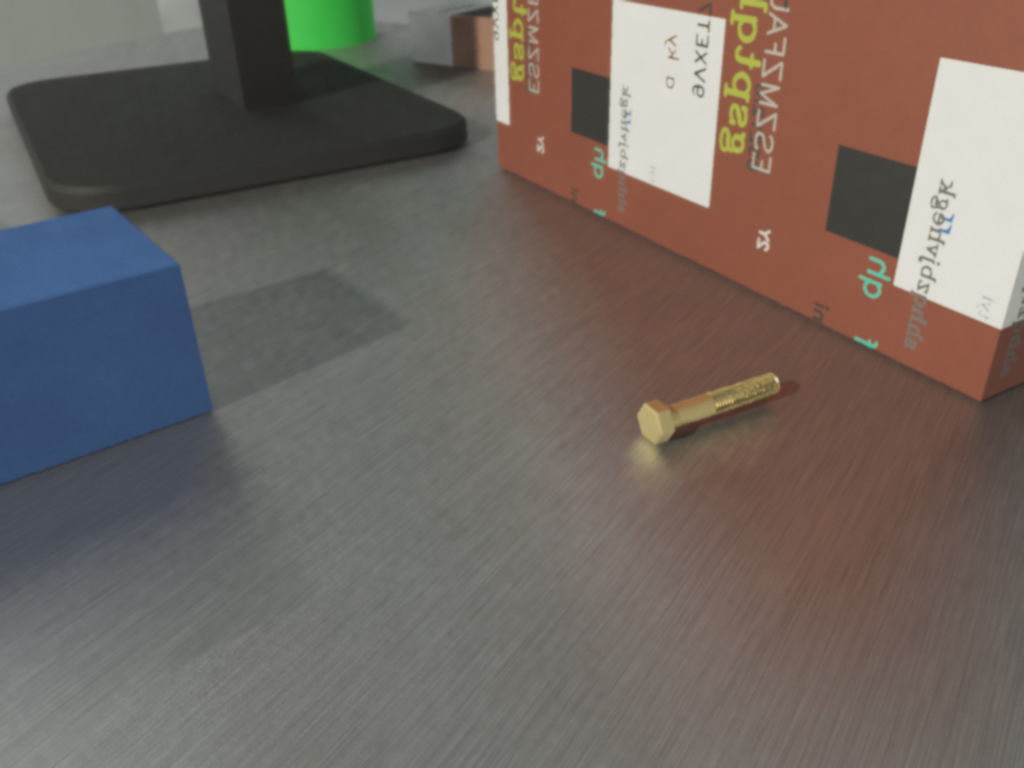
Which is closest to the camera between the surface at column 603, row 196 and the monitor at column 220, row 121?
The surface at column 603, row 196.
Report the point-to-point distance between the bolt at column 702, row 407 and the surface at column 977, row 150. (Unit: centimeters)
7.5 cm.
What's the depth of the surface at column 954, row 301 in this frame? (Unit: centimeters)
19.5 cm.
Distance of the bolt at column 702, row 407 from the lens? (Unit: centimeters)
18.8 cm.
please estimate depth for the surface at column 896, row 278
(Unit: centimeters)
20.6 cm.
